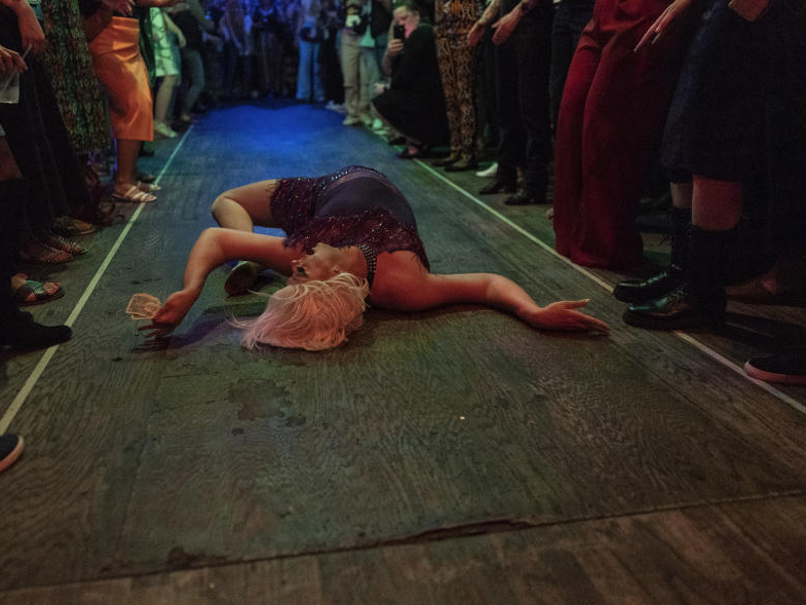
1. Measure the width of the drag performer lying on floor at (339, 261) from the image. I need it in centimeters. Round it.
44 cm
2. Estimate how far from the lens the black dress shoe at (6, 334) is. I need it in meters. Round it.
I'd estimate 1.95 m.
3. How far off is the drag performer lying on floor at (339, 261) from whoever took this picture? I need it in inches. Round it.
About 78 in.
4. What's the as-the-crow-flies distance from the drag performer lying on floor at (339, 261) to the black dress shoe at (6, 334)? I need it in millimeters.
Roughly 772 mm.
